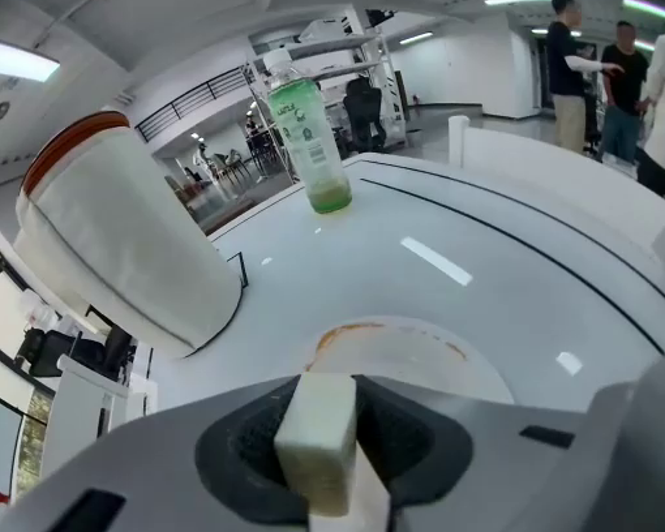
Please tell me whether the spot at [466, 262] or the round white plate at [427, 348] is farther from the camera.
=> spot at [466, 262]
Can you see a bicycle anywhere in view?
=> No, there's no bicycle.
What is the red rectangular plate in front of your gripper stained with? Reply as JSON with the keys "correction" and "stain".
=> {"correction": "the plate is white and round, not red and rectangular", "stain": "a brownish-orange smear, exact substance unclear"}
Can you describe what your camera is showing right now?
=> Your gripper is over a glossy white tabletop with a stained white plate, a green-tinted bottle and a white container with a brown rim, and people are standing in a large indoor space beyond.
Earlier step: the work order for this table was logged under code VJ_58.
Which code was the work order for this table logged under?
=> VJ_58
